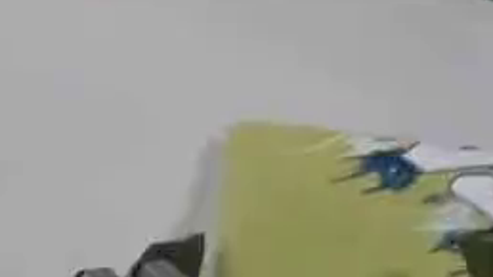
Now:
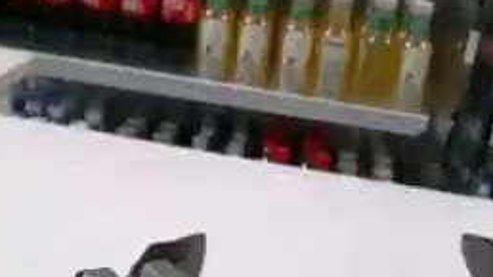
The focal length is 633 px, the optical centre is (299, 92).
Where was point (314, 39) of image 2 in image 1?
out of view
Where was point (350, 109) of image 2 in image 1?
out of view
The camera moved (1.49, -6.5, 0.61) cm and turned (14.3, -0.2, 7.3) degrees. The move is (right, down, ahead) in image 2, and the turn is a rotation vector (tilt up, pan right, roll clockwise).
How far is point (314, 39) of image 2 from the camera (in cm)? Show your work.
In image 1: out of view, so can't triangulate
Depth by eye ~ 114.6 cm
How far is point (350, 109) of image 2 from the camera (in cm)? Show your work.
In image 1: out of view, so can't triangulate
Depth by eye ~ 113.1 cm
